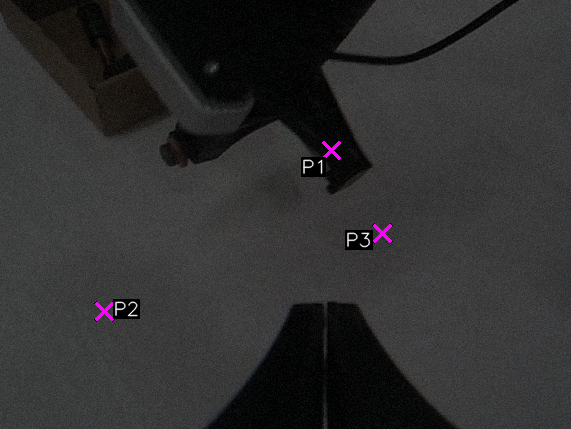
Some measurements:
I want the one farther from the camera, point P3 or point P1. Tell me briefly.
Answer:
point P3
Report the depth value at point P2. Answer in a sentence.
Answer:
It's roughly 36.8 centimeters from the lens.
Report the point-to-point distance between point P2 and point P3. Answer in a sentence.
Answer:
The distance is about 19.2 centimeters.
